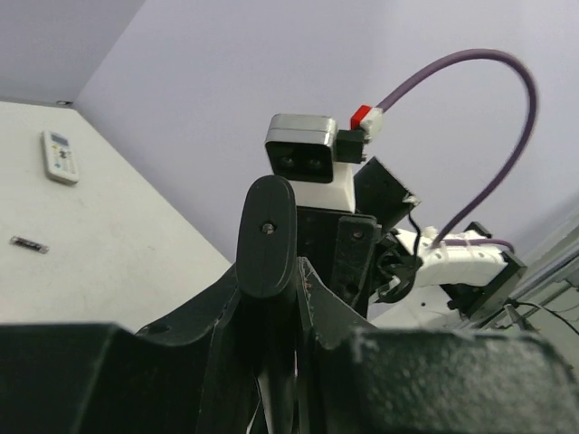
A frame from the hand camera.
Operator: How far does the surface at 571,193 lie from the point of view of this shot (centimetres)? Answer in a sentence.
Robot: The surface at 571,193 appears at a camera distance of 74.0 cm.
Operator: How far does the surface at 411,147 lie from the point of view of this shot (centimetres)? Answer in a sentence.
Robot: The surface at 411,147 appears at a camera distance of 76.8 cm.
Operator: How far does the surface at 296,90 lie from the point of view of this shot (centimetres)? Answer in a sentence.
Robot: The surface at 296,90 appears at a camera distance of 76.6 cm.
